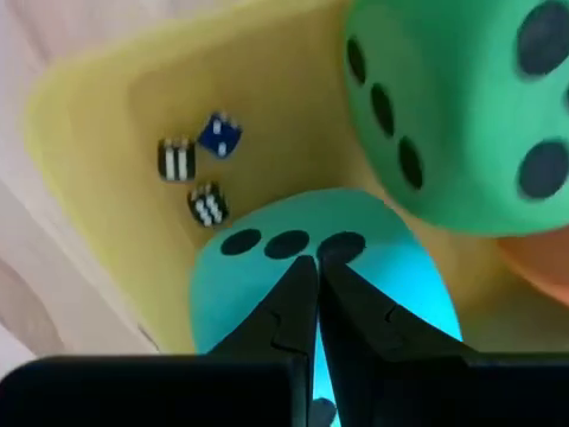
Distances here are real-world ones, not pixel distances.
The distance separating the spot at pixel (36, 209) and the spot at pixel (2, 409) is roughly 6 in.
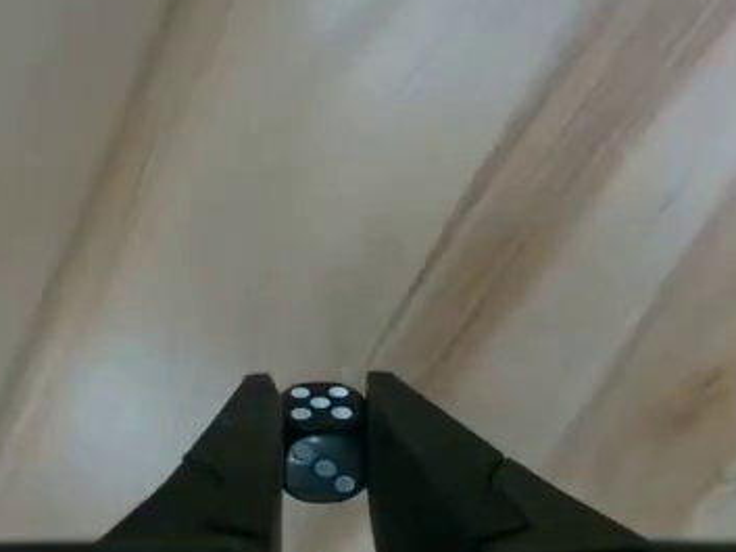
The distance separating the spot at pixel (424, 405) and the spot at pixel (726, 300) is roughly 3 in.
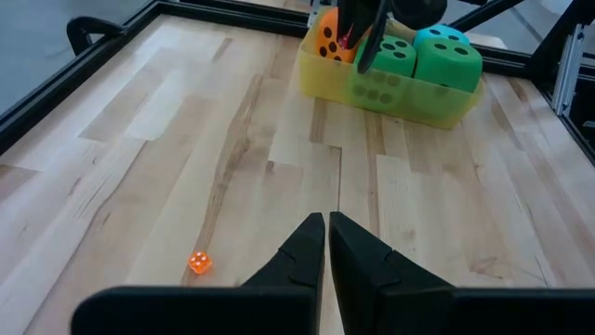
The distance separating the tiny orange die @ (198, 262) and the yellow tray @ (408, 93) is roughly 13 in.
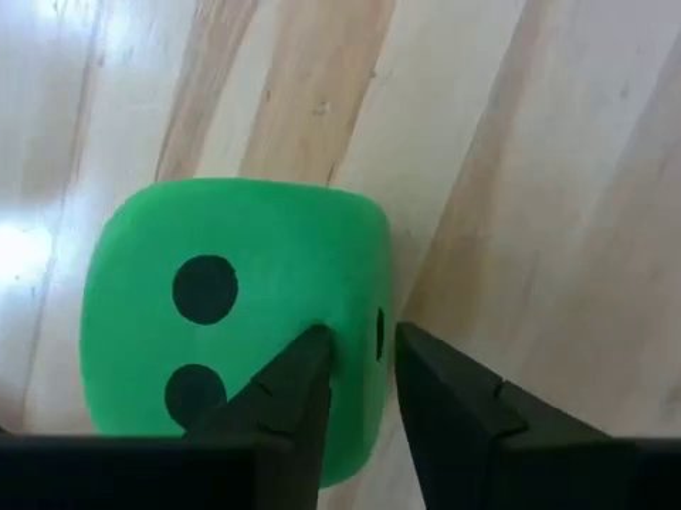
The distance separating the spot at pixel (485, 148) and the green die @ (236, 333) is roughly 4 in.
